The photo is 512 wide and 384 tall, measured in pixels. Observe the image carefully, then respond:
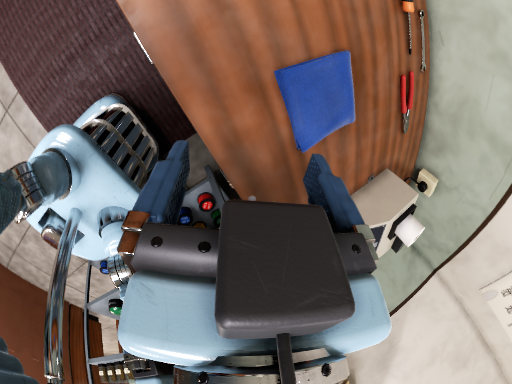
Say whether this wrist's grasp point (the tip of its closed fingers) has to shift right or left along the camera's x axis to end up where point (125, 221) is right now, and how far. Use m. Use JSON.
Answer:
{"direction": "left", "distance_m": 0.054}

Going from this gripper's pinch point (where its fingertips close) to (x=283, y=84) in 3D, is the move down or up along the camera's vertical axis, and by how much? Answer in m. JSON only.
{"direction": "up", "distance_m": 0.124}

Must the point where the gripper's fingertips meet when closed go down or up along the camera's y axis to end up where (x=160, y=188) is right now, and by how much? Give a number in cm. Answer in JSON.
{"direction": "down", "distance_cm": 2.2}

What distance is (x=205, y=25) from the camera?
0.170 meters

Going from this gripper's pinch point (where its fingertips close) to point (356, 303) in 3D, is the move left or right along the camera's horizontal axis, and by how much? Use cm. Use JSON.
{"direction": "right", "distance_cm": 3.9}

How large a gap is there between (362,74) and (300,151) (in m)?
0.190

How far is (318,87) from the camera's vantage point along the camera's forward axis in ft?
0.892

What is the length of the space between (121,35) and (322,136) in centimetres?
99.2

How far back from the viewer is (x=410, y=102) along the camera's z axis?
36.3cm

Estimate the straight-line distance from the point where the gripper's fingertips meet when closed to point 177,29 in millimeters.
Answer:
177

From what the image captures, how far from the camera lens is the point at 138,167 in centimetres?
73.6

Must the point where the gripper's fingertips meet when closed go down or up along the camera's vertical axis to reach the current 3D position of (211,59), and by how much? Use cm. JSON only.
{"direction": "up", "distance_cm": 13.3}

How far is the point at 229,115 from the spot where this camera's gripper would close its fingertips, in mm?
130

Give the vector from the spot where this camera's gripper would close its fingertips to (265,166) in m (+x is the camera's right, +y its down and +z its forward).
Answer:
(0.021, -0.018, 0.177)

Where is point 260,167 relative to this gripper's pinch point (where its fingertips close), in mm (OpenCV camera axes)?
(12, -16, 174)

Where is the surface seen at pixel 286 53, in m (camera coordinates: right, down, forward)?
(0.041, -0.187, 0.226)

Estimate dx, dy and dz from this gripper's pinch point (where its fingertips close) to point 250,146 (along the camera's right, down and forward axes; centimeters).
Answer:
(-0.3, -4.4, 14.2)

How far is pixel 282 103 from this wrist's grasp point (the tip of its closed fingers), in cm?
16.3

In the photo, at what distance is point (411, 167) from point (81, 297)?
117.85 inches

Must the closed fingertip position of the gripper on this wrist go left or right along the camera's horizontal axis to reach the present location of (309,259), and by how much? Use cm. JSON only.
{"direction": "right", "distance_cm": 1.7}
